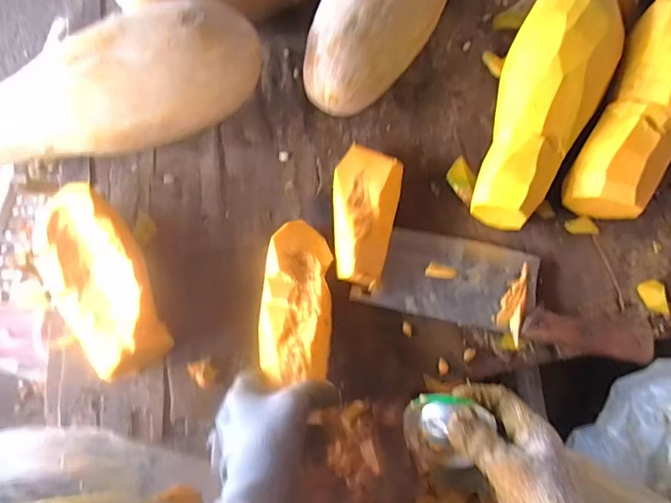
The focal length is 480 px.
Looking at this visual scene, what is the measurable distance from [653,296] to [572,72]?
0.25m

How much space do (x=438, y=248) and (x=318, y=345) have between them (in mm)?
179

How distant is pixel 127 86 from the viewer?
1.624ft

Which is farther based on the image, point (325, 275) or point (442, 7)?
point (442, 7)

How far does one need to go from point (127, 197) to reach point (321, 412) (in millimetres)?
338

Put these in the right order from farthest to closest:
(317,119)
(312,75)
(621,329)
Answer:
(317,119) → (312,75) → (621,329)

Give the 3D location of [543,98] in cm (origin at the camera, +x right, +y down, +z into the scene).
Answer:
(21.3, -15.6, 49.0)

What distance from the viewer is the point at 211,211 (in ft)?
1.86

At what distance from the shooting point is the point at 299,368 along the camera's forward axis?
437mm

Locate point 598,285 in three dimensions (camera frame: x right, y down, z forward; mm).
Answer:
(279, 36, 505)

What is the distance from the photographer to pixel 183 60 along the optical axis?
49.1cm

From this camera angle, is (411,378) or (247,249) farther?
(247,249)

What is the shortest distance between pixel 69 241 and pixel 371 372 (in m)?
0.35

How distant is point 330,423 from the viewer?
21.86 inches

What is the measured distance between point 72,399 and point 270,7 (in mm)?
520

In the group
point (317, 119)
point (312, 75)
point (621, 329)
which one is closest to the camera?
point (621, 329)

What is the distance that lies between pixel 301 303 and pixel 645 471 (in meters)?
0.32

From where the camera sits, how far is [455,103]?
0.61 meters

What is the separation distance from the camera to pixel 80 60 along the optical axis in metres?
0.51

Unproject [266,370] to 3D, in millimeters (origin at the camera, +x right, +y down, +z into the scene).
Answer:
(-63, 109, 445)

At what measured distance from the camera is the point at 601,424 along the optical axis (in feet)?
1.44

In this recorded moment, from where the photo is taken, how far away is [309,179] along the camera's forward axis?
1.894 feet
